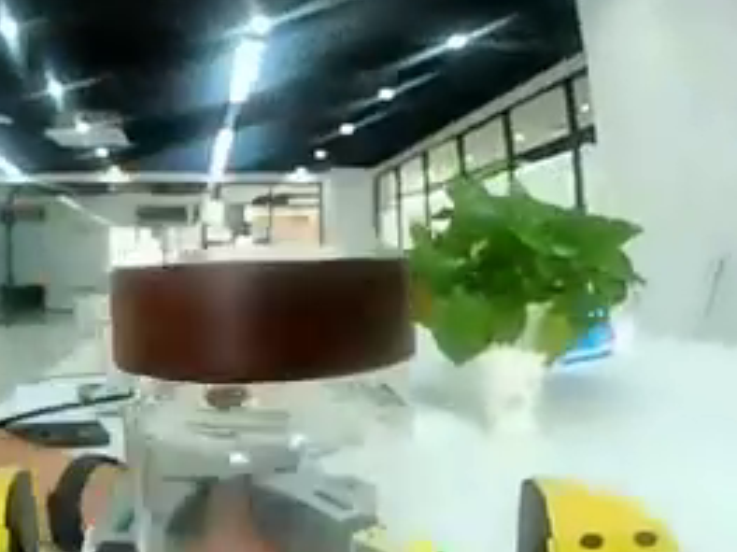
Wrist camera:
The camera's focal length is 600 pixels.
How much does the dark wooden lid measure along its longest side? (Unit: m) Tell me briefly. 0.067 metres end to end.
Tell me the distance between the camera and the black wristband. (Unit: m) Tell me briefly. Estimated at 0.297 metres.
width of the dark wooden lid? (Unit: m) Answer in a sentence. It's about 0.024 metres across.
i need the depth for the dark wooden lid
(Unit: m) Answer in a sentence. The dark wooden lid sits about 0.117 metres away.
